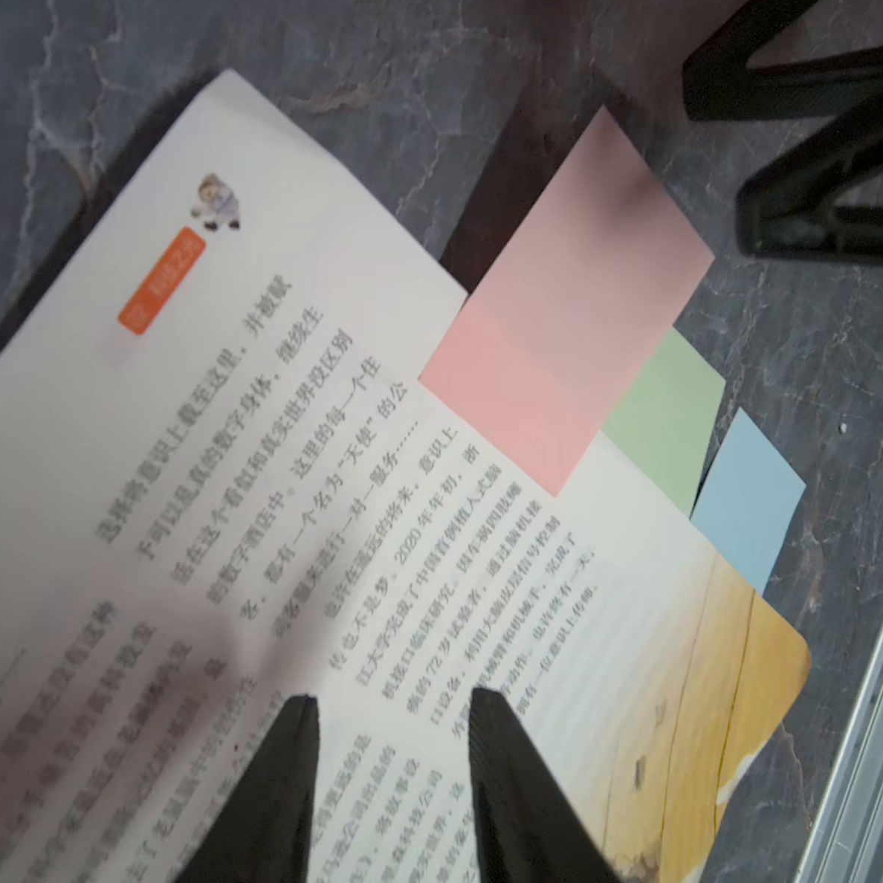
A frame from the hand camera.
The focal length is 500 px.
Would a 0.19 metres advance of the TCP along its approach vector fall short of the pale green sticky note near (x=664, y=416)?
no
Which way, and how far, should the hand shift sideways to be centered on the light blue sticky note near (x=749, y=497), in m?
0.129 metres to the right
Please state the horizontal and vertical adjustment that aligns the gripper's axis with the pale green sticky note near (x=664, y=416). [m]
0.086 metres to the right, 0.020 metres up
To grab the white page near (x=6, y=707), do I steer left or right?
left
